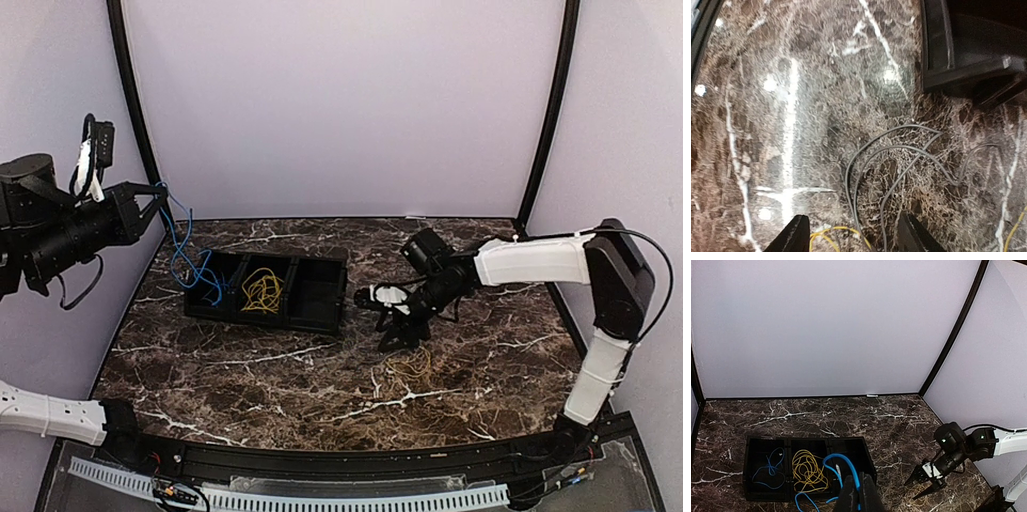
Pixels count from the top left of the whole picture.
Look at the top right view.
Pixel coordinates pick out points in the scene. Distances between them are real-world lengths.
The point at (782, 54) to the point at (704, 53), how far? About 0.13m
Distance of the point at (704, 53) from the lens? About 0.20m
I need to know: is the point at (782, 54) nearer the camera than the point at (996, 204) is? No
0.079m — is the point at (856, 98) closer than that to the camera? No
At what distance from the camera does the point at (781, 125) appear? About 0.17m
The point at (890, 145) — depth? About 0.15m
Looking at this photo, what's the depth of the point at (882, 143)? About 0.16m
